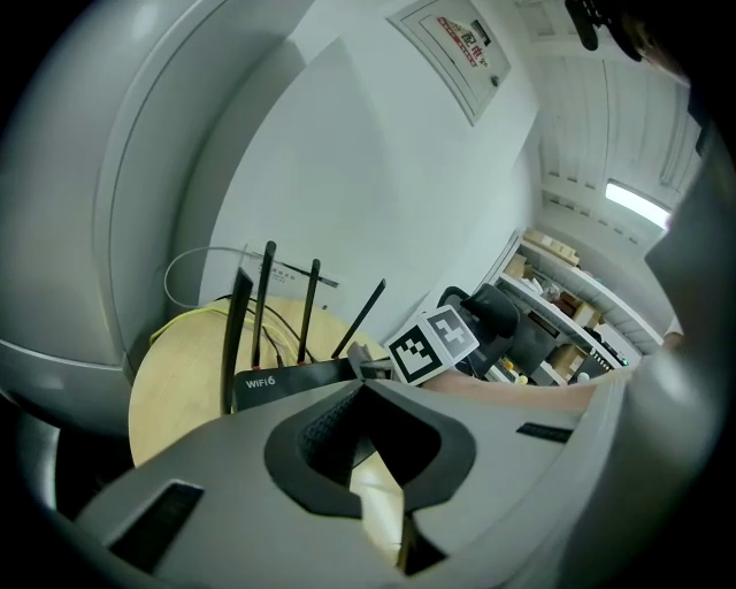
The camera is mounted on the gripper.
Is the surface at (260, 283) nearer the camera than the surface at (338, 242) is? yes
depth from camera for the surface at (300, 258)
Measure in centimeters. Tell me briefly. From where the picture was taken, the surface at (300, 258) is about 49 centimeters away.
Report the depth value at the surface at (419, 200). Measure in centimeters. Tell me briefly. The surface at (419, 200) sits 56 centimeters from the camera.
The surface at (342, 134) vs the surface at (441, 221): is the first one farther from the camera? no
